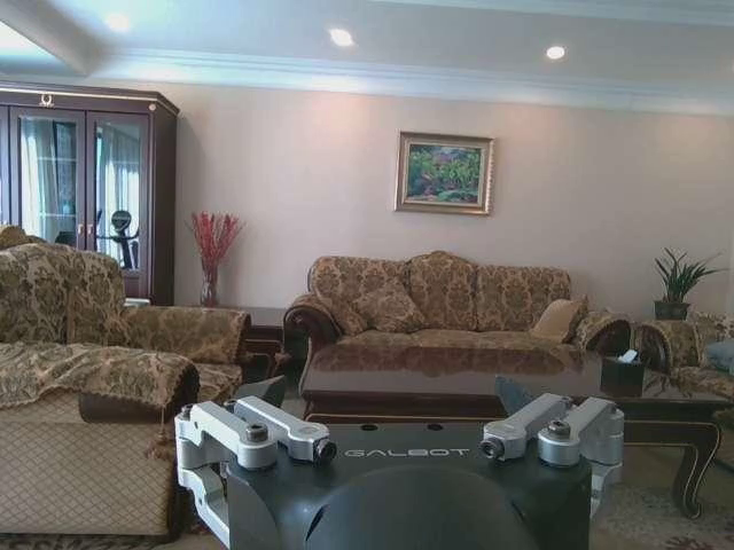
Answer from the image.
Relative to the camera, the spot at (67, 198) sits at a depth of 3.276 metres.
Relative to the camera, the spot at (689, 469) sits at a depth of 1.830 metres.
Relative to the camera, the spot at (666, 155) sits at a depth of 3.851 metres.
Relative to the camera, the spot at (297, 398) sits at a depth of 2.855 metres.
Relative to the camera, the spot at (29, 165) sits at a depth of 3.236 metres.
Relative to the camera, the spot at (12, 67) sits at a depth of 3.442 metres.
